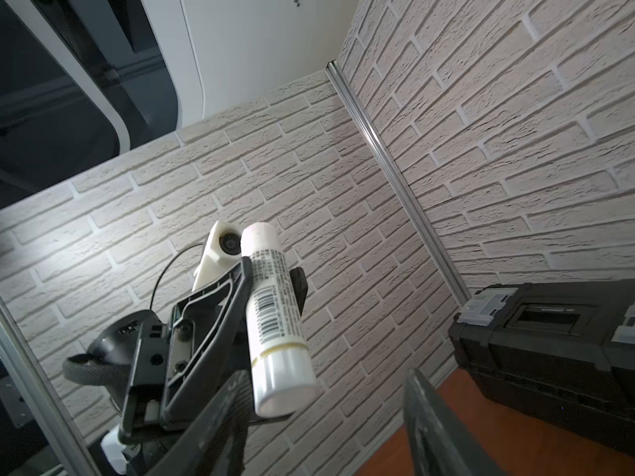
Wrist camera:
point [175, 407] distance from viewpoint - 14.6 centimetres
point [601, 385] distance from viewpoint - 36.1 centimetres
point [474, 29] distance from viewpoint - 49.6 centimetres
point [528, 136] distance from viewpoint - 51.0 centimetres
